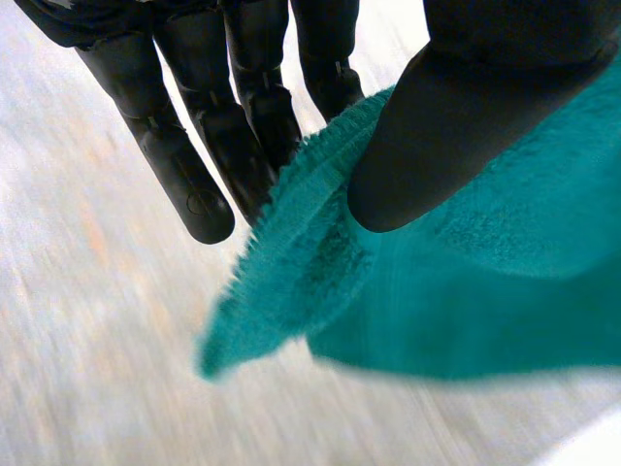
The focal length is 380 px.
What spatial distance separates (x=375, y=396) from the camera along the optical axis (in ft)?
1.82

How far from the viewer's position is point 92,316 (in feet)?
1.80

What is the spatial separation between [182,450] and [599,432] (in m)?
0.59

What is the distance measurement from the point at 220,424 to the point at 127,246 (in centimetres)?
29.7

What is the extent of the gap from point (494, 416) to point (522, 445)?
54mm

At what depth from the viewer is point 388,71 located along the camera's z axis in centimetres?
71.3

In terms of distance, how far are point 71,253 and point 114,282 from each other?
8.2 cm

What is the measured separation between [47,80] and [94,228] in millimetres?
290

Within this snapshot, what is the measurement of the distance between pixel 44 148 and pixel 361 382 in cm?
62.4

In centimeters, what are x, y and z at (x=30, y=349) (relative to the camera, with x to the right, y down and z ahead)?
(-39.5, 16.0, 53.1)

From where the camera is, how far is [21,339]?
0.53 metres

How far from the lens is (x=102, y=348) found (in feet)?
1.77

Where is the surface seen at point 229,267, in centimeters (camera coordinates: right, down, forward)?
(-12.6, 4.8, 58.7)

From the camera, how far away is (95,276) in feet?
1.86

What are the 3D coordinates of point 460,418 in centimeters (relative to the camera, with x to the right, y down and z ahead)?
(21.9, 26.9, 55.6)

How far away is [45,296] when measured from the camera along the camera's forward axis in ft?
1.81

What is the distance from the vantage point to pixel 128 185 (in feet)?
2.00

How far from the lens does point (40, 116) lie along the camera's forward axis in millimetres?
629
